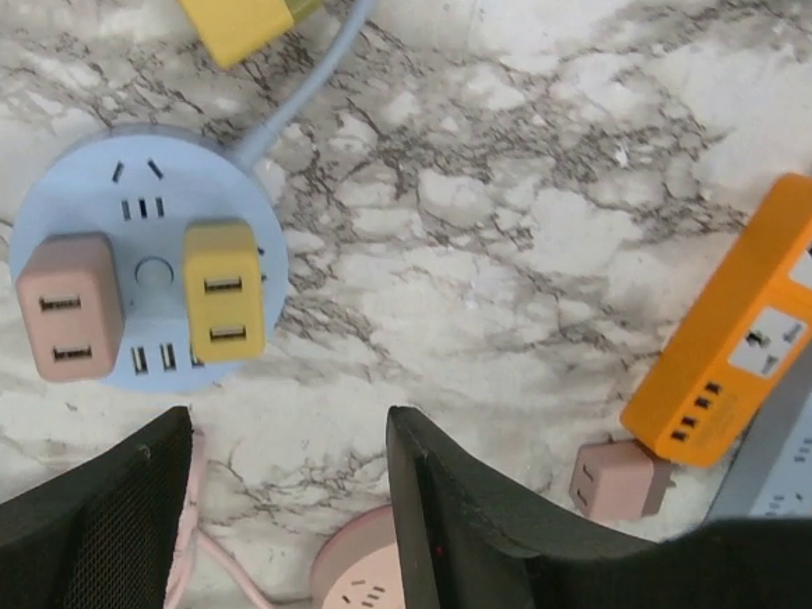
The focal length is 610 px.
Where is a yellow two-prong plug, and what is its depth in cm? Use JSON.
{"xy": [220, 266], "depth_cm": 19.8}
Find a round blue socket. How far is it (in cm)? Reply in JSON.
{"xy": [141, 180], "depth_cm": 22.3}
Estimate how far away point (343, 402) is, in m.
0.318
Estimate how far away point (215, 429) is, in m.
0.311
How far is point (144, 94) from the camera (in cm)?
23.9
